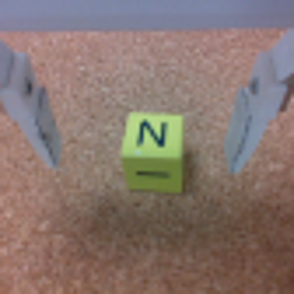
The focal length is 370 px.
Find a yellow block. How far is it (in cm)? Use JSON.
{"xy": [152, 155], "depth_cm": 20.8}
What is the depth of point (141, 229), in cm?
21.9
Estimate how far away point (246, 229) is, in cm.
21.5
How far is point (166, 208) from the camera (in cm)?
22.7
